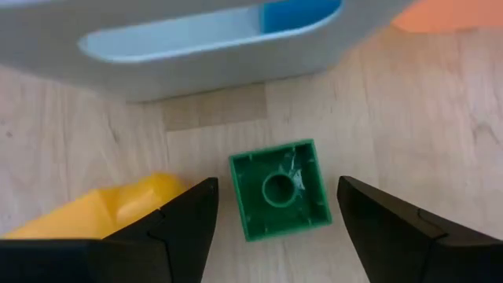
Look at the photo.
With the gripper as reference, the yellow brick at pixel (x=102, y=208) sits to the left.
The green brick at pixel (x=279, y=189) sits 0.9 centimetres from the gripper's fingertips.
